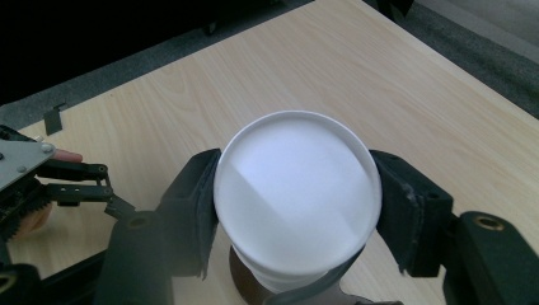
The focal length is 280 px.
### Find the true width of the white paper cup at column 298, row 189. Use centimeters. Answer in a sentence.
Measured across, the white paper cup at column 298, row 189 comes to 5cm.

